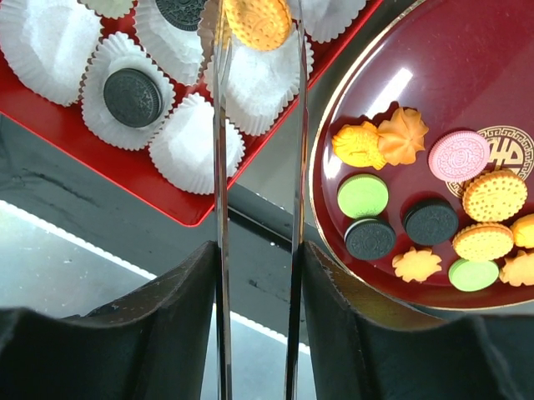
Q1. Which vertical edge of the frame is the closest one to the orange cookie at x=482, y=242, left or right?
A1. right

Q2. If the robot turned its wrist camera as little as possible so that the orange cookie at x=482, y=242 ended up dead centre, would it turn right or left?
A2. right

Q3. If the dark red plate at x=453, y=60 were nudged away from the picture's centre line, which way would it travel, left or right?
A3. right

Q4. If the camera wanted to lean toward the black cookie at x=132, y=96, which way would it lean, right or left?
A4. left

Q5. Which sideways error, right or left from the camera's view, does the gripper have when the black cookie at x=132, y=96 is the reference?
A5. right

